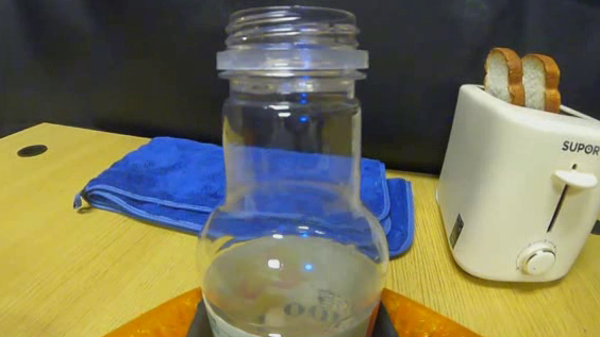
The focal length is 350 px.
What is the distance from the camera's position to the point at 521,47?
36.3 cm

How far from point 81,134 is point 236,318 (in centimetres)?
64.5

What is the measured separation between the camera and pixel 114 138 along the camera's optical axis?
0.562 metres

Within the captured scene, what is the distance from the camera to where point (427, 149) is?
0.472 meters

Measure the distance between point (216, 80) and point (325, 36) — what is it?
1.438ft

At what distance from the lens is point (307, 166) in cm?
9.0

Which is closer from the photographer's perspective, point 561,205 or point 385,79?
point 561,205

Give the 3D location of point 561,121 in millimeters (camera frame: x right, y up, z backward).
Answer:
(196, 35, -196)

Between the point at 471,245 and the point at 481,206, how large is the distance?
4.1 centimetres

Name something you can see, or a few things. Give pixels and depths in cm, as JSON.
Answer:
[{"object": "white toaster", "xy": [530, 189], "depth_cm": 21.4}]

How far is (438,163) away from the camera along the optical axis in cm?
48.3

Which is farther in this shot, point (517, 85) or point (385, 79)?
point (385, 79)

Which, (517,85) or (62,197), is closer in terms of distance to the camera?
(517,85)

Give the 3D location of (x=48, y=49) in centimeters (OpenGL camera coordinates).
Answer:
(-50.8, 26.0, -49.9)

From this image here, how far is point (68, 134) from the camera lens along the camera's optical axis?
1.864ft

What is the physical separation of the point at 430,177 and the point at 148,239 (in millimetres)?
399

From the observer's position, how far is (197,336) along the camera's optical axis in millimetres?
103

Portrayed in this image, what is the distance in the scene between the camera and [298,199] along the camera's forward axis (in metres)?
0.093
